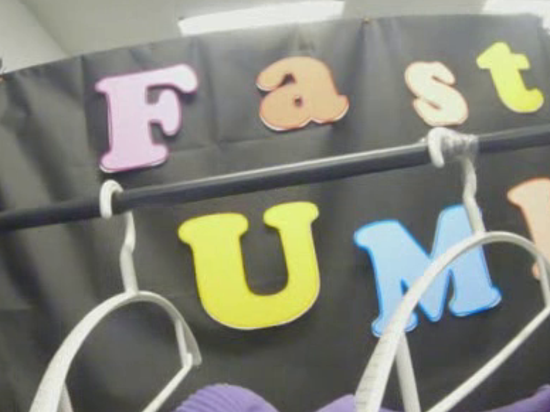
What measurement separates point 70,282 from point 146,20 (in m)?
2.416

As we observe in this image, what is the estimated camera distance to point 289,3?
8.961 feet

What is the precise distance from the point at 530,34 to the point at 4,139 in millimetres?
1683

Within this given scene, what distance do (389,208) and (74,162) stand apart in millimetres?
799

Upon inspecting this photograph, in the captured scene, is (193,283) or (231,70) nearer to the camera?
(193,283)

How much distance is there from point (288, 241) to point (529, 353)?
650 mm

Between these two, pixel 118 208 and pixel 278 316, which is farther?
pixel 278 316

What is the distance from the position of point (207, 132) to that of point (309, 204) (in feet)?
1.099

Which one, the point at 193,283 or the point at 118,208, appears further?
the point at 193,283

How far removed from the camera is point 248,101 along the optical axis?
3.840 feet

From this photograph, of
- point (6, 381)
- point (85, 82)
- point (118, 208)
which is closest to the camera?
point (118, 208)

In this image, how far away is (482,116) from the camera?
1.185 meters

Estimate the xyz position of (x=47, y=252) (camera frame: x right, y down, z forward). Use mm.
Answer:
(-539, 131, 981)

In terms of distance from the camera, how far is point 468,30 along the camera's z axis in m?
1.292

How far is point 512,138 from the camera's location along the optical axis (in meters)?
0.354

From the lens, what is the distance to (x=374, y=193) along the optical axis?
1069mm

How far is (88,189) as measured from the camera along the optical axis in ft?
3.456

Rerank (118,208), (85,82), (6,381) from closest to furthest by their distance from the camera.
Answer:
(118,208) → (6,381) → (85,82)

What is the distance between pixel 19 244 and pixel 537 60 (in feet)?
5.338

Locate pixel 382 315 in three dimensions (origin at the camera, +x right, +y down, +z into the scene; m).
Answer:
(0.243, 0.271, 0.962)

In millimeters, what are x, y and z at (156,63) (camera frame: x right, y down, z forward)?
(-324, -464, 1195)

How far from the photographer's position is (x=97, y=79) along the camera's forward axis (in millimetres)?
1166

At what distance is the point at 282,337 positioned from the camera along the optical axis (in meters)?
0.930
